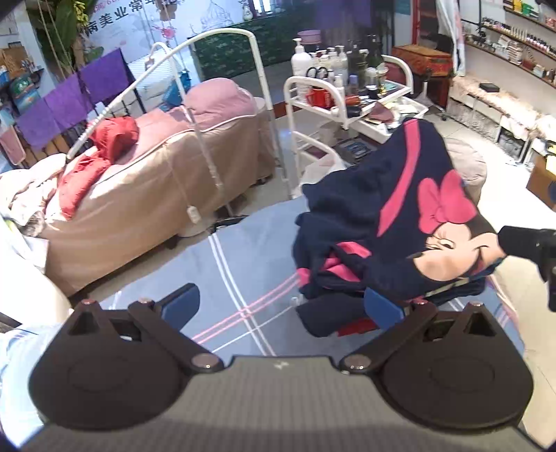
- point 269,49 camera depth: 241.4 centimeters
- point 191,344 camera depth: 6.7 centimeters
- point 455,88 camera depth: 155.3 centimeters
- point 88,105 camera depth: 146.4 centimeters
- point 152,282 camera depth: 59.6 centimeters
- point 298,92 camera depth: 100.3 centimeters
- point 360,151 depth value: 103.8 centimeters
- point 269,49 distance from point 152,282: 280.6 centimeters
